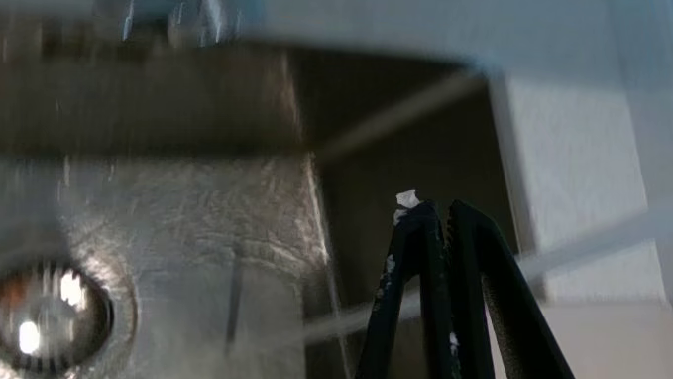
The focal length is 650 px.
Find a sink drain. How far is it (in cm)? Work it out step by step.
Position in the image: (46, 316)
Edges: (34, 370), (56, 262)
Size in pixels = sqrt((56 - 34)^2 + (370 - 262)^2) = 110 px
Physical size: about 7.8 cm
Distance = focal length * physical size / size in pixels = 650 * 7.8 / 110 = 46.1 cm
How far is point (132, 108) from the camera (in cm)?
40.8
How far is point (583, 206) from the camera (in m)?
0.556
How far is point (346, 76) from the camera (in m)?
0.448
